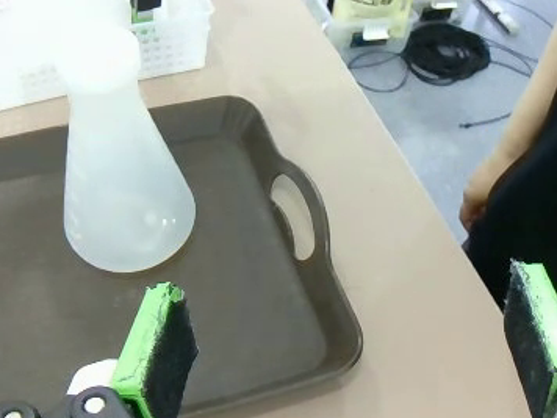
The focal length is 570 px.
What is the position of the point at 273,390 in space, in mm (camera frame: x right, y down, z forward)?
(-5, 119, 361)

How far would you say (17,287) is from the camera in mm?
410

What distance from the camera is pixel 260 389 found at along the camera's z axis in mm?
373

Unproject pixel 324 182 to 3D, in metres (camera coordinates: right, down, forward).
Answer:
(0.040, -0.023, 0.495)

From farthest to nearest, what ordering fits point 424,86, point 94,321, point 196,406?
point 424,86 → point 94,321 → point 196,406

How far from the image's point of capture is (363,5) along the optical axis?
1851 millimetres

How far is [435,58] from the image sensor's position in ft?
6.521

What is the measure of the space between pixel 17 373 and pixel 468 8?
2.471 m

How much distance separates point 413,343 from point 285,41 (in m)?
0.379

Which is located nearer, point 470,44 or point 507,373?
point 507,373

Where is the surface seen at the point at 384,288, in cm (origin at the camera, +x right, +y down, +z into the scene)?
(8.0, 6.2, 42.8)

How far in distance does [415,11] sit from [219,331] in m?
1.994

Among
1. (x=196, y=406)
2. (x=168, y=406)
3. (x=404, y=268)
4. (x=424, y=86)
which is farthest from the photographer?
(x=424, y=86)

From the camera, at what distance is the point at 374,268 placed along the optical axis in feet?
1.445

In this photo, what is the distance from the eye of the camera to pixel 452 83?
6.462 feet

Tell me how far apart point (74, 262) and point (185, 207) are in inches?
3.92

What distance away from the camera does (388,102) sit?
6.118 feet

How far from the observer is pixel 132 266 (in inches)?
16.55

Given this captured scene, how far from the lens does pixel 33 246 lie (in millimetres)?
436

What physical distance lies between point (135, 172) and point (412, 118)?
1.581 m

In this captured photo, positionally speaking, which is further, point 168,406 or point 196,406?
point 196,406

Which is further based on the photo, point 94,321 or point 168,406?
point 94,321

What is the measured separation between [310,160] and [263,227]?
0.090m
